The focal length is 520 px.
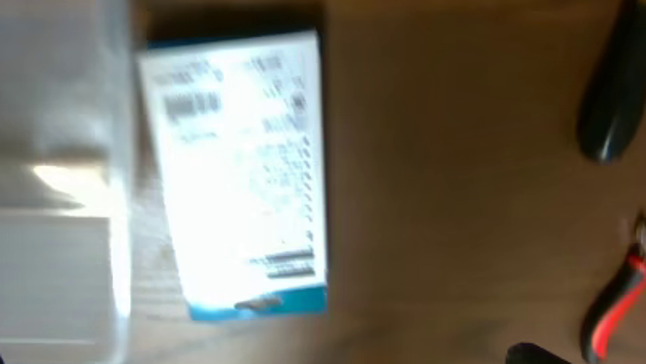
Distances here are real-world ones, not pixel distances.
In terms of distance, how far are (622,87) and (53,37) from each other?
25.9 centimetres

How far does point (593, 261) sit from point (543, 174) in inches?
2.94

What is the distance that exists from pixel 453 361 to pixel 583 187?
0.136 metres

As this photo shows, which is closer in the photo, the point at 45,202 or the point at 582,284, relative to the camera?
the point at 45,202

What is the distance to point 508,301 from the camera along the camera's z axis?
1.106 ft

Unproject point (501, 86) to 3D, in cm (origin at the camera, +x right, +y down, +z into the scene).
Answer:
(8.5, -4.6, 26.9)

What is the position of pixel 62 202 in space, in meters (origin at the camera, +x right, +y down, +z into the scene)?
(-0.135, 0.010, 0.254)

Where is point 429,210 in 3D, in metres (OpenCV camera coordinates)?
(0.056, 0.016, 0.295)

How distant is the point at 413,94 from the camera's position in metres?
0.263

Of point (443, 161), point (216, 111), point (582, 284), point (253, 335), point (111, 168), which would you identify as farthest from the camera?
point (582, 284)

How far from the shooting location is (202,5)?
0.741ft

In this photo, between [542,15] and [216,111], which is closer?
[216,111]

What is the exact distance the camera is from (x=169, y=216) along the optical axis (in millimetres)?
245

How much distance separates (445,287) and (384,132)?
0.111 metres

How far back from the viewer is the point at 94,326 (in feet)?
0.962

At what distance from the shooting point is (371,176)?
0.280 metres

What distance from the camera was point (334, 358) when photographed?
0.336 meters

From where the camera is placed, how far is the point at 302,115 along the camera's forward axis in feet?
0.766

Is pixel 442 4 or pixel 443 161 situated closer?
pixel 442 4

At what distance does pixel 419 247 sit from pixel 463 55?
10.8 cm

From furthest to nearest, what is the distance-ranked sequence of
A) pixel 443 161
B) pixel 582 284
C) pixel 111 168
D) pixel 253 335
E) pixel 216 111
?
pixel 582 284, pixel 253 335, pixel 443 161, pixel 111 168, pixel 216 111

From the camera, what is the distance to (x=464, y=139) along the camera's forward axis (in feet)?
0.916

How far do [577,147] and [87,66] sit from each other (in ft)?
0.816
